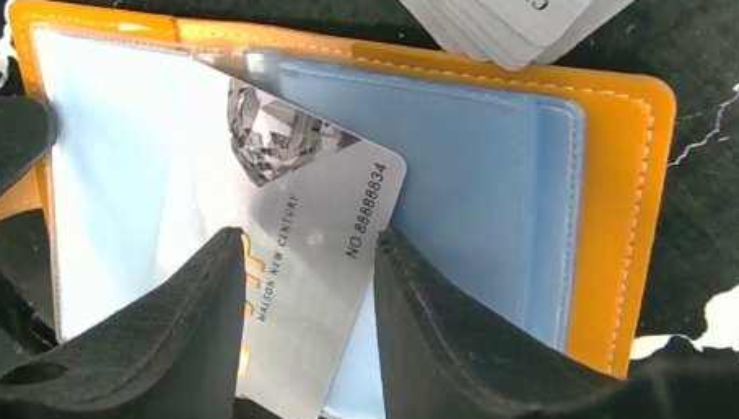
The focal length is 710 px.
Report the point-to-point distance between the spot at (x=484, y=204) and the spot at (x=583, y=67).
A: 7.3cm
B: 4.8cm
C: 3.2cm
C: 3.2cm
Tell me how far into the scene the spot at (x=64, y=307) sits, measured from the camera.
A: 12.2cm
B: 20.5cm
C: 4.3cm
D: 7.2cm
B: 20.5cm
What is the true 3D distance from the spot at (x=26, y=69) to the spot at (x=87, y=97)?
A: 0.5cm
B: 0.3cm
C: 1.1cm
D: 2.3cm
D: 2.3cm
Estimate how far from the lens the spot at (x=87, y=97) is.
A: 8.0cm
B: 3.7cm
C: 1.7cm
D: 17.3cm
D: 17.3cm
